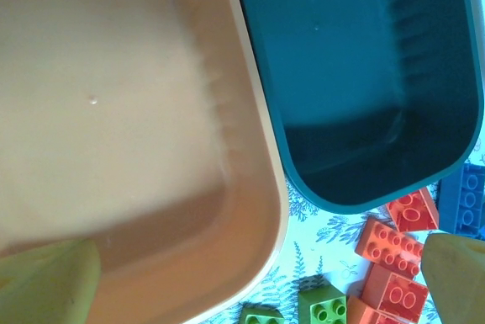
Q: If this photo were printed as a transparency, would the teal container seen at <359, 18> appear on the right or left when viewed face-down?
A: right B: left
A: B: left
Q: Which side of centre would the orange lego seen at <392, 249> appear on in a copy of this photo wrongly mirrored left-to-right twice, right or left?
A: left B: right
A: B: right
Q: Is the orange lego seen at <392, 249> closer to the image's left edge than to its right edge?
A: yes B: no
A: B: no
